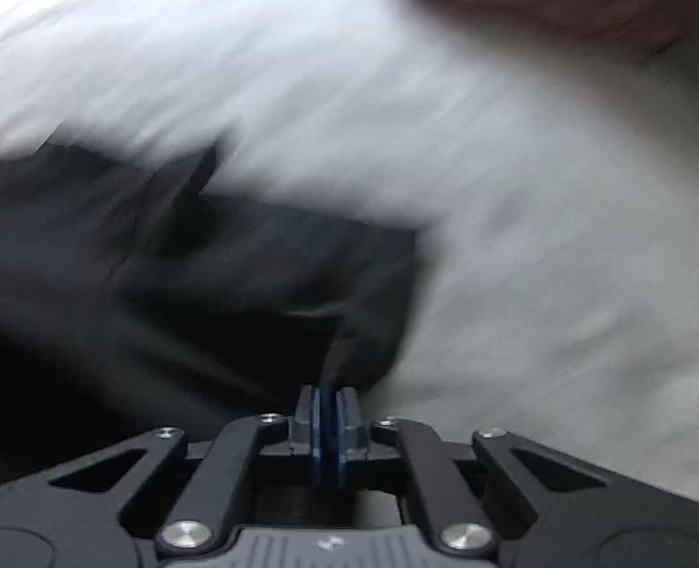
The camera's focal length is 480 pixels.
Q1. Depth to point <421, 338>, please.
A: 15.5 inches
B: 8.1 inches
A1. B: 8.1 inches

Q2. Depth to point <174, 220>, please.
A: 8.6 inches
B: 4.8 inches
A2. A: 8.6 inches

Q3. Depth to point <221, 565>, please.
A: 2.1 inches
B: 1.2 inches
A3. A: 2.1 inches

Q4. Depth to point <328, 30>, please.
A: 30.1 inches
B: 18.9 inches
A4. B: 18.9 inches

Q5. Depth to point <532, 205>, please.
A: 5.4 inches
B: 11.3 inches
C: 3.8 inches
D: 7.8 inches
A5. B: 11.3 inches

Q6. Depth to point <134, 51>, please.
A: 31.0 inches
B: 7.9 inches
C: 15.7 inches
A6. C: 15.7 inches

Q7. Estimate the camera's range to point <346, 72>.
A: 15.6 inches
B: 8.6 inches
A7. A: 15.6 inches

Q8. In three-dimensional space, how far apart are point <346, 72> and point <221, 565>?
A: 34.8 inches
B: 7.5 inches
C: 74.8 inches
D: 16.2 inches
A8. D: 16.2 inches

